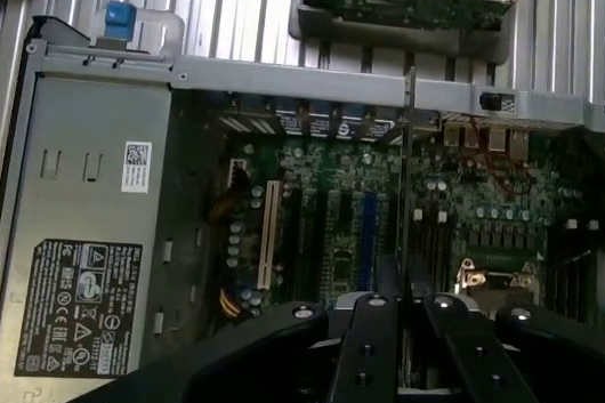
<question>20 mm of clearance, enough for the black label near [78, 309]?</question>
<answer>No</answer>
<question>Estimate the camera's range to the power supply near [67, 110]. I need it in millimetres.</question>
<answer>Looks like 225 mm.</answer>
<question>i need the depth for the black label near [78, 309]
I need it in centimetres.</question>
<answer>That's 21.5 cm.</answer>
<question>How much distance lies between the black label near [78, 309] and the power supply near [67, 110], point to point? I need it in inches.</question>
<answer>I'd say 3.9 in.</answer>
